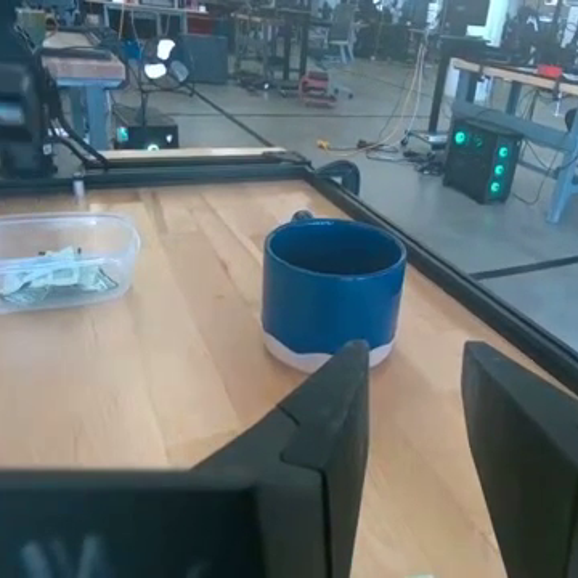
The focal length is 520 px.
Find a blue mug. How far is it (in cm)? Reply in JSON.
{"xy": [331, 257], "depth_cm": 41.3}
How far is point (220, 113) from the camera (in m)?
4.16
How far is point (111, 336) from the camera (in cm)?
38.4
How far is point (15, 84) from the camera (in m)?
0.30
